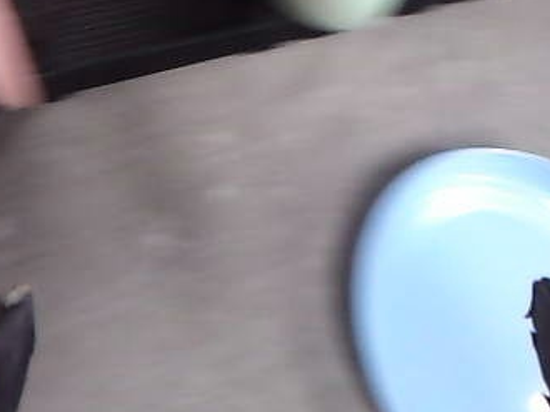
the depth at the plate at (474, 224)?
17.2 inches.
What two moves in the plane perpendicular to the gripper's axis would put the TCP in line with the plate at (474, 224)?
Right: 4.3 inches / down: 5.4 inches.
